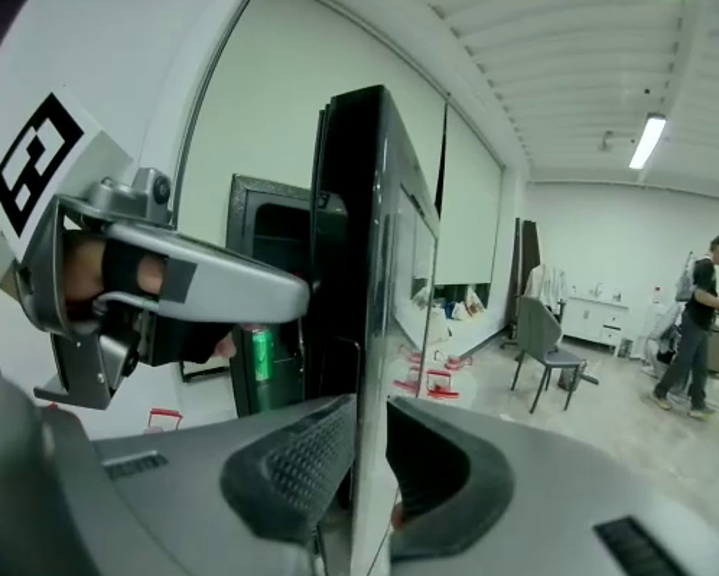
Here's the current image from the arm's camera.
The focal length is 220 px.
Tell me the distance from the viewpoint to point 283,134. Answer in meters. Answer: 0.838
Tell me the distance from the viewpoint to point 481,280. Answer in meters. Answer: 2.594
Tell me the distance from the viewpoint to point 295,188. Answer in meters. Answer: 0.287
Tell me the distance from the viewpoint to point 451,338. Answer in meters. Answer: 1.639
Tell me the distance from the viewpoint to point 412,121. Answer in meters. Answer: 1.357
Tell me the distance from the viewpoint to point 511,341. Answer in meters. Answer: 2.548
